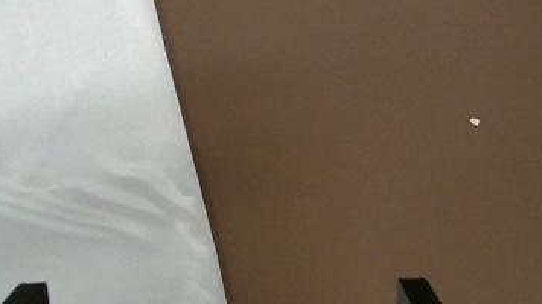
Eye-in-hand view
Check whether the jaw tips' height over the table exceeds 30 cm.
yes
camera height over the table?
~60.5 cm
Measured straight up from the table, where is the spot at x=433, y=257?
~0.0 cm
